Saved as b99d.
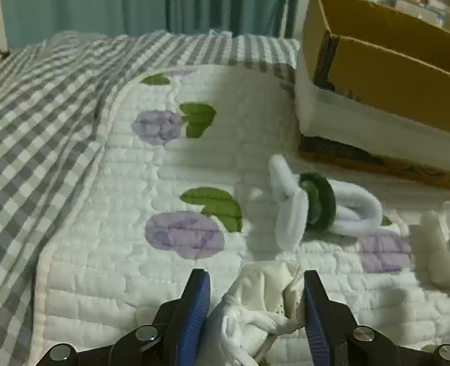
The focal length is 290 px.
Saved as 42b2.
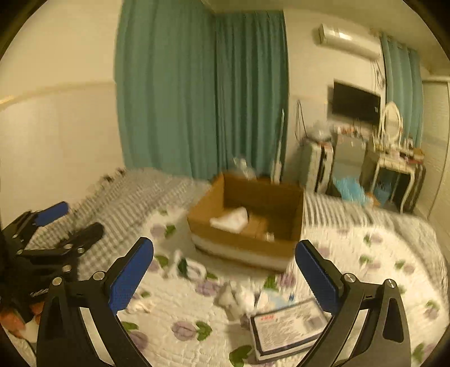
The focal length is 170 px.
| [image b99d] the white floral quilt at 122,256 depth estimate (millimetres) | 160 |
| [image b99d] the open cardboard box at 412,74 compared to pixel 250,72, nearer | open cardboard box at 412,74 |
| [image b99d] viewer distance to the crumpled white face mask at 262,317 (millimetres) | 95 |
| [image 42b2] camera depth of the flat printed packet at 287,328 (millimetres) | 181 |
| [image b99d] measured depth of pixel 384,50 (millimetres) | 151 |
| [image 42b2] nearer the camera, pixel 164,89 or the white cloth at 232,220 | white cloth at 232,220 |
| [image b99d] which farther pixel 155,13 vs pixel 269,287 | pixel 155,13 |
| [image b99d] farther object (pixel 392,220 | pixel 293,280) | pixel 392,220 |
